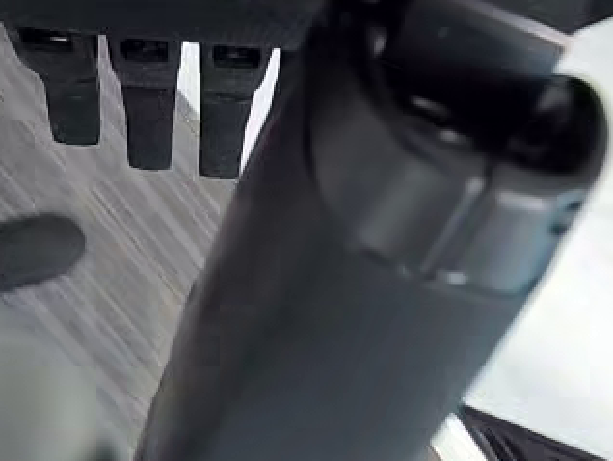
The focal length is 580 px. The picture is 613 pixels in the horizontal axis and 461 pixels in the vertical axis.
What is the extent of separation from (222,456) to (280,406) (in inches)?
0.58

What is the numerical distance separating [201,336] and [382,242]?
32mm

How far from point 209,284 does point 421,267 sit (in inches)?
1.22

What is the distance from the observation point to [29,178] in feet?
2.021

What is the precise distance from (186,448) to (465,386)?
4.0 cm

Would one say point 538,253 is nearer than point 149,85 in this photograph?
Yes

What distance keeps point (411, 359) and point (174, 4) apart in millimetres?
49

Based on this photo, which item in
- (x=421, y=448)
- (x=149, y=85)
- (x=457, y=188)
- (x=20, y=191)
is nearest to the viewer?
(x=457, y=188)

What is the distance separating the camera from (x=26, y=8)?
0.240 feet

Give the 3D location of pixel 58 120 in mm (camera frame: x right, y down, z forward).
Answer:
(-66, -29, 148)

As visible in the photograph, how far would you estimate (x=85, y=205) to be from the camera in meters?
0.641

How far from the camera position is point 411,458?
0.261 feet

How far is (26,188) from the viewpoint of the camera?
0.614 meters

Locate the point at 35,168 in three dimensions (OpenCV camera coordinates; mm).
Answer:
(-300, -68, 618)

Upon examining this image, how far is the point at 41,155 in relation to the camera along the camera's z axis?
0.620 m

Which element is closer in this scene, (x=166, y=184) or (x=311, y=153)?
(x=311, y=153)

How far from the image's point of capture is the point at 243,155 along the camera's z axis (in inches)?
6.32

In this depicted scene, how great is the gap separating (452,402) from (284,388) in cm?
2.0

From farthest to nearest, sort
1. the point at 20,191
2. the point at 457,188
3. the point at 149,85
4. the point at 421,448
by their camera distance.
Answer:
the point at 20,191, the point at 149,85, the point at 421,448, the point at 457,188

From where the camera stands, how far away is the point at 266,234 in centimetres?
6.4

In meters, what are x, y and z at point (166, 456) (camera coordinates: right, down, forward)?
(-0.021, 0.034, 0.091)

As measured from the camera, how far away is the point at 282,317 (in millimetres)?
66

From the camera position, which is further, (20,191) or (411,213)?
(20,191)
